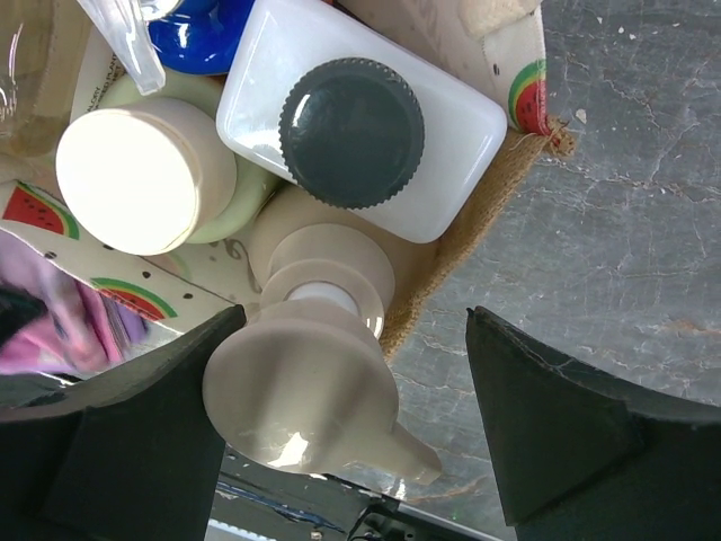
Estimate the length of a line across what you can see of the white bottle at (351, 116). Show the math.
Physical span ≈ 7.3 cm
Opposite edges: (237, 53), (475, 186)
Apparent span = √((475 − 237)² + (186 − 53)²) = 273 px
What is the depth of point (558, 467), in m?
0.082
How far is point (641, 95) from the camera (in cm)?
25.4
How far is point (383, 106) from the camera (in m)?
0.099
